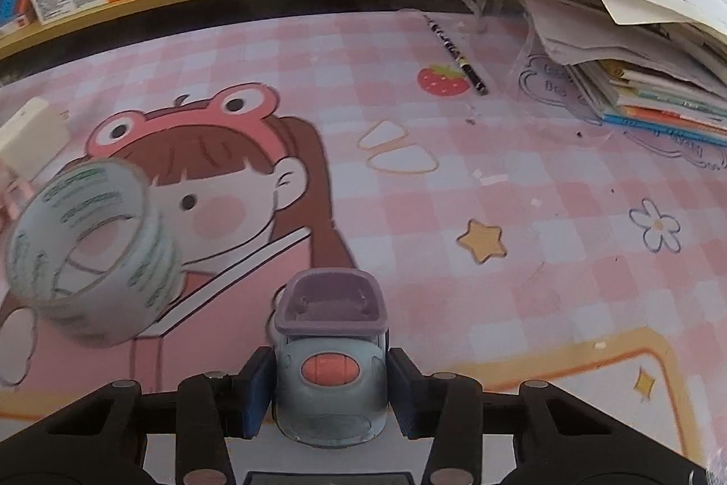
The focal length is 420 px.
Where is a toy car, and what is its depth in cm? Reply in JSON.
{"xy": [330, 367], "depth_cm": 11.9}
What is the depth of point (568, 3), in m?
0.228
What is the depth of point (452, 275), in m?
0.192
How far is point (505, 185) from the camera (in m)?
0.220
